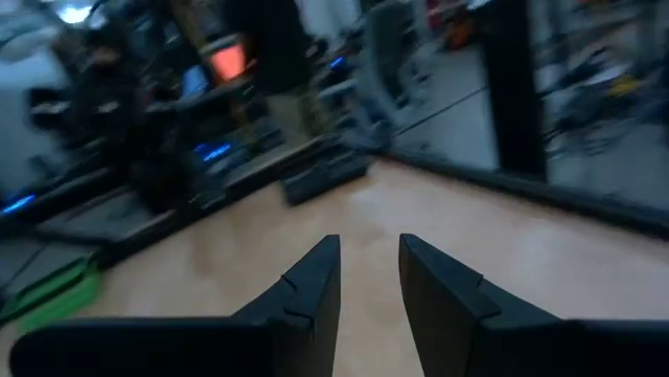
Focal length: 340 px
Need depth of pixel (x=313, y=169) from the camera.

670 millimeters.

Tell me the distance from the camera to pixel (x=428, y=229).

393 millimeters.

Work out how far pixel (x=20, y=267) is from the camera's viewpoint.

710 millimeters.

Tell me the distance from the viewpoint to pixel (x=319, y=217).

519 millimeters.

What's nearer the camera in this picture, pixel (x=9, y=134) or pixel (x=475, y=148)?

Pixel (x=9, y=134).

What's the distance from my viewpoint to pixel (x=44, y=196)?

949 millimeters.

Give me the direct distance from pixel (x=44, y=196) to pixel (x=313, y=169).

832 millimeters.

Can you measure pixel (x=475, y=148) to pixel (x=319, y=217)?

2148 millimeters.

